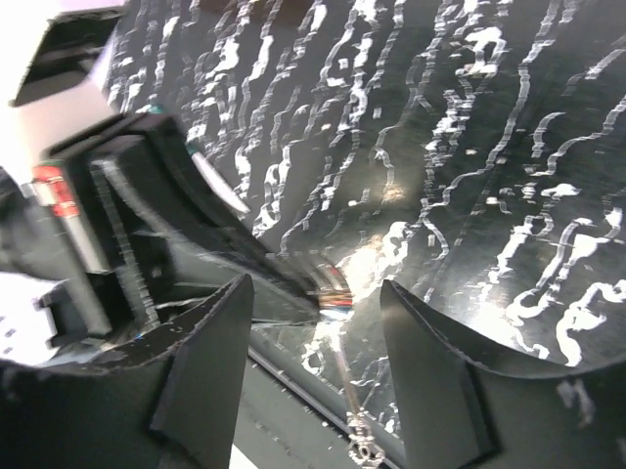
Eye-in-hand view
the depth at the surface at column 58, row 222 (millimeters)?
From the lens, the surface at column 58, row 222 is about 146 millimeters away.
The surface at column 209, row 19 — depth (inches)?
Along the camera's viewing axis, the surface at column 209, row 19 is 19.5 inches out.
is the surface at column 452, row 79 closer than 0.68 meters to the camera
Yes.
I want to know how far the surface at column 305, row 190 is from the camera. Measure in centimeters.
In this image, the depth of the surface at column 305, row 190 is roughly 43.6 centimeters.
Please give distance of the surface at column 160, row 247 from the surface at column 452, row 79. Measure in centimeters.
The surface at column 160, row 247 and the surface at column 452, row 79 sit about 30.8 centimeters from each other.
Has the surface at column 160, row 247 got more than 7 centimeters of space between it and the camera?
Yes.
